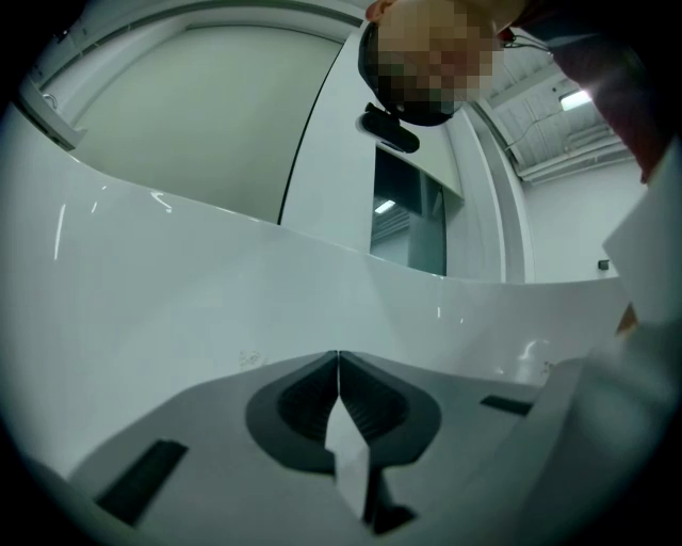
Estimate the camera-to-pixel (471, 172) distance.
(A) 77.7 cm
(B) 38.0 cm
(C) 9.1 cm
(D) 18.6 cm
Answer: A
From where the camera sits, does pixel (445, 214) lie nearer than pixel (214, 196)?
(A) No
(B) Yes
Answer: A
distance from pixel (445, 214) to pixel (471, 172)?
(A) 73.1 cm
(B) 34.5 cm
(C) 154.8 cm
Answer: B
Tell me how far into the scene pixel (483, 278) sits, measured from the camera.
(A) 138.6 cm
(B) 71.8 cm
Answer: B
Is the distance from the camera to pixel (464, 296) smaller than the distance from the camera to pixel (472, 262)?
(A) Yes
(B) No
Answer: A
